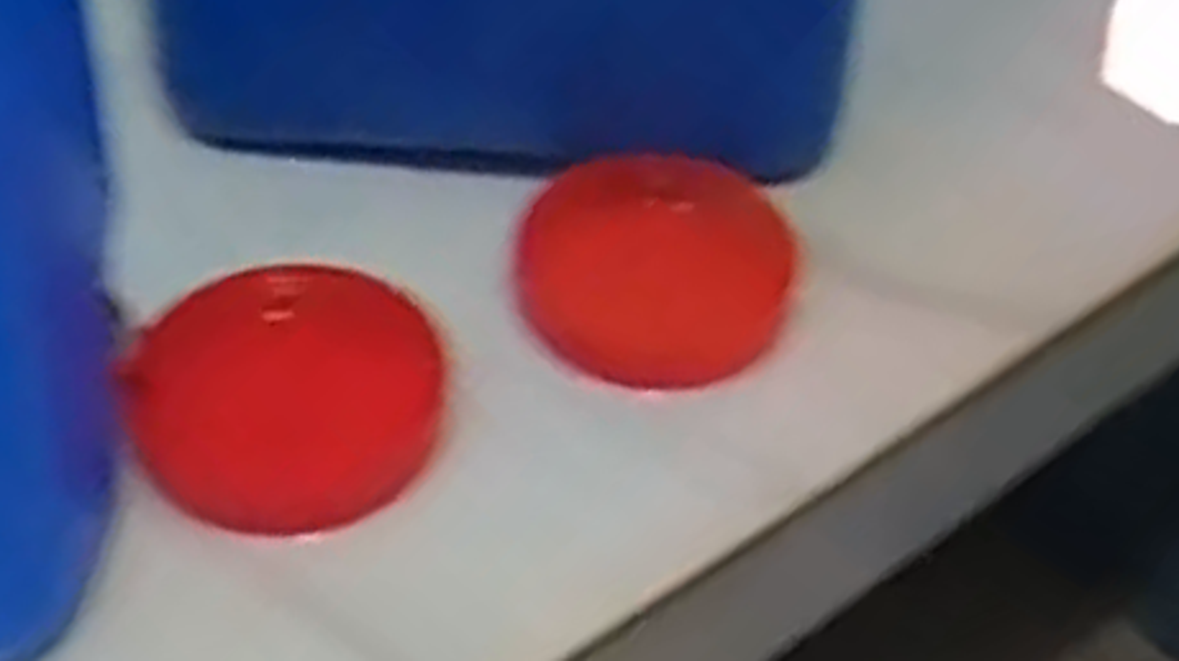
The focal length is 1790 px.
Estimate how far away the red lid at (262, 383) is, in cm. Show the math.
Endpoints: (123, 400), (444, 400)
Real size: about 12.9 cm
Apparent size = 444 - 123 = 321 px
Distance from the camera = focal length * real size / apparent size = 1790 * 12.9 / 321 = 71.9 cm
